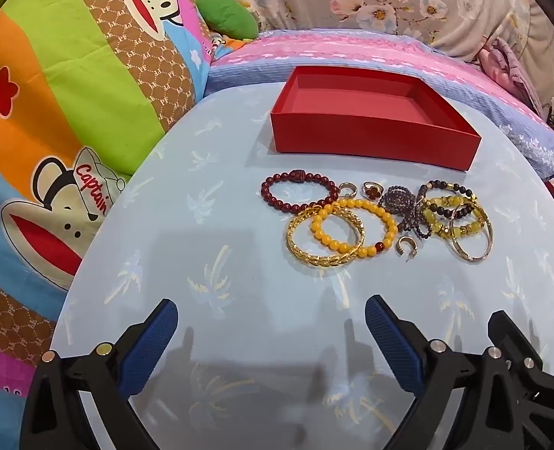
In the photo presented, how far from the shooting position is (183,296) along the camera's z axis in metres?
0.159

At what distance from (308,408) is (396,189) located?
0.196 metres

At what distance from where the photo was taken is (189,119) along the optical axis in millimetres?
363

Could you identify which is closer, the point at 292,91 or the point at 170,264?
the point at 170,264

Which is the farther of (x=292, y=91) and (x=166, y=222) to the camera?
(x=292, y=91)

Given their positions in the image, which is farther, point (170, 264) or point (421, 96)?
point (421, 96)

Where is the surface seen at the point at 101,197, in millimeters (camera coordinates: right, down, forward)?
(-257, -42, 271)

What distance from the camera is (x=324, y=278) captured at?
15.9cm

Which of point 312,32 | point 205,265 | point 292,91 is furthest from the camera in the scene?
point 312,32

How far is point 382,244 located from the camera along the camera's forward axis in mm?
165

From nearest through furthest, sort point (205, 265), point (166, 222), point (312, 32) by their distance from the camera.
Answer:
1. point (205, 265)
2. point (166, 222)
3. point (312, 32)

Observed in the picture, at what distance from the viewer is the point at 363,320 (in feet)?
0.446

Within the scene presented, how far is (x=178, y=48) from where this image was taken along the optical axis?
0.347m

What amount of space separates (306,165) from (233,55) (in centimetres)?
60.9

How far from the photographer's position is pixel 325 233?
0.183m

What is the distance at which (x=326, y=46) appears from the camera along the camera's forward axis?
0.600 metres

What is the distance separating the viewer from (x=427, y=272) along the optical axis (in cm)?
14.9

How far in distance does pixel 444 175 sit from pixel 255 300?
0.783ft

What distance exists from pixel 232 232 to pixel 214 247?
0.020 metres

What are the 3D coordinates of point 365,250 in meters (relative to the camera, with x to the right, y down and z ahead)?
(0.065, 0.019, 0.164)

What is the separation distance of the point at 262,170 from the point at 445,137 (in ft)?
0.673

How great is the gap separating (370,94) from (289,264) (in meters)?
0.372

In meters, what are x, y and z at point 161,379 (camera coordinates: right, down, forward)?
(-0.077, 0.104, 0.118)
